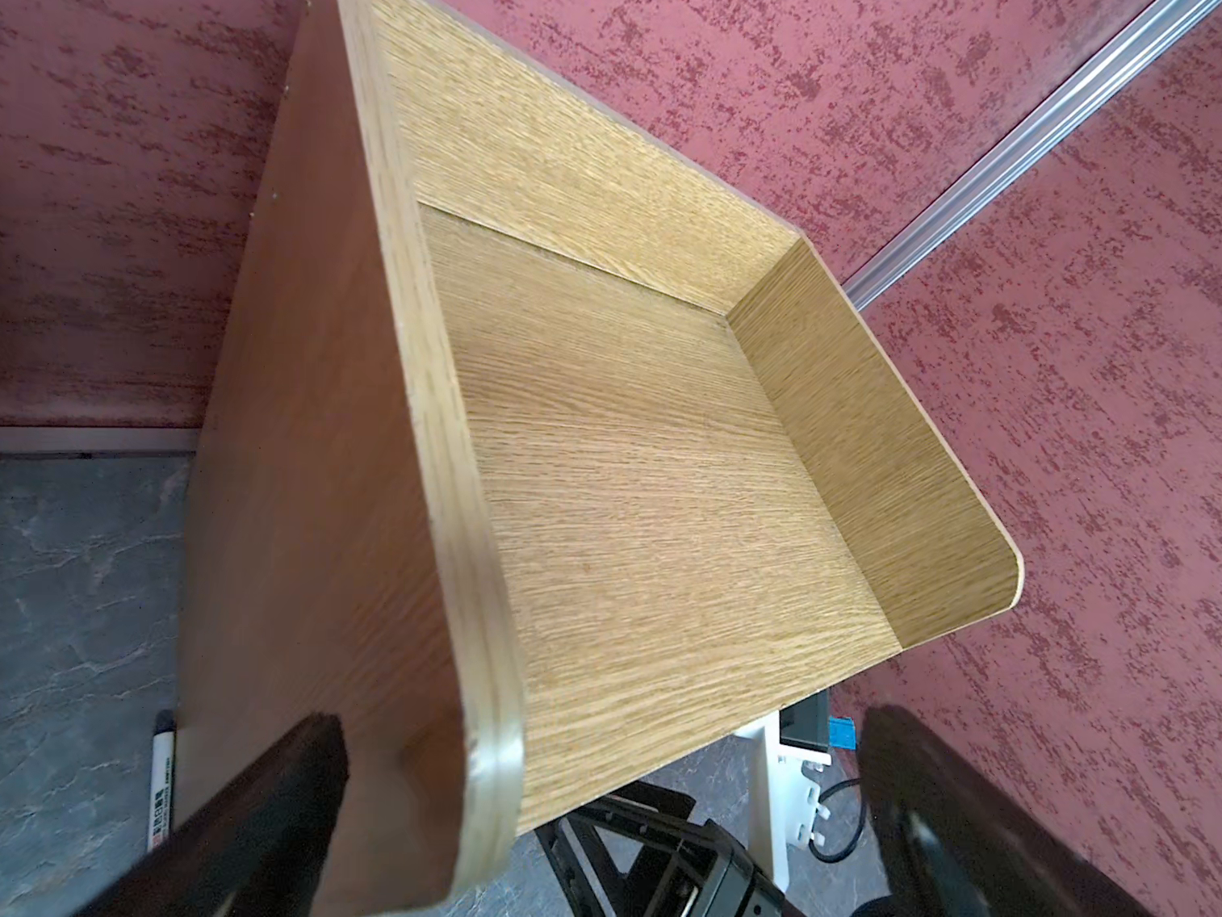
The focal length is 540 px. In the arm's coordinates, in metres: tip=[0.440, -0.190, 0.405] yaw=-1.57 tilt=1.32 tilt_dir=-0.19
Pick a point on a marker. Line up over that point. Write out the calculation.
Marker: at (161, 804)
Going straight down, the gripper lands at: (442, 819)
Gap right in the picture ≈ -0.058 m
Gap up in the picture ≈ 0.051 m
Picture right, in the arm's axes = (cos(yaw), sin(yaw)) = (cos(-1.57), sin(-1.57)) = (0.001, -1.000)
Picture up, in the arm's axes = (-sin(yaw), cos(yaw)) = (1.000, 0.001)
Move = gap right * picture right + gap up * picture up = -0.058 * (0.001, -1.000) + 0.051 * (1.000, 0.001) = (0.051, 0.058) m
New position = tip + move = (0.440, -0.190) + (0.051, 0.058) = (0.491, -0.132) m
Length of the move = sqrt(0.051^2 + 0.058^2) = 0.077 m
Lined up before moving (within 0.02 m)? 0.077 >= 0.02, so no
